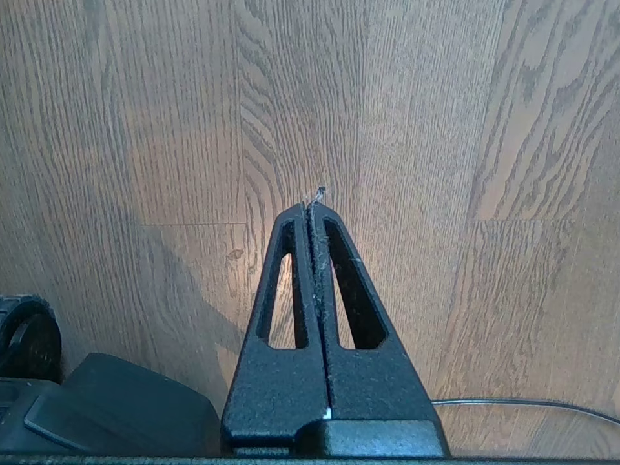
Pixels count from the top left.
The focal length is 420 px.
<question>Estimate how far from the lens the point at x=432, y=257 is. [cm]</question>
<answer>49.2</answer>
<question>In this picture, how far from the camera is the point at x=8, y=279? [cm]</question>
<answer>48.3</answer>
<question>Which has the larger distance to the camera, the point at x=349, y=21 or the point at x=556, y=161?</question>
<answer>point at x=556, y=161</answer>
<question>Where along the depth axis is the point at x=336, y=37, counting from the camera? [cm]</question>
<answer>39.6</answer>
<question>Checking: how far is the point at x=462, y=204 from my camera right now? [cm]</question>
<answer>46.8</answer>
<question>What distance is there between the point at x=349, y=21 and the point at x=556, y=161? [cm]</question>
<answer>25.9</answer>
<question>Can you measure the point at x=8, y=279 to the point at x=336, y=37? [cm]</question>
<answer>47.5</answer>
